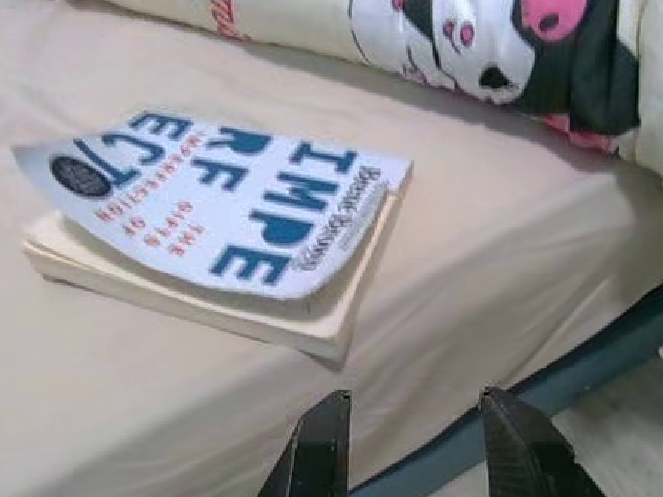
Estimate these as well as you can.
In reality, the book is 20.2 cm wide.
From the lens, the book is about 35.0 cm away.
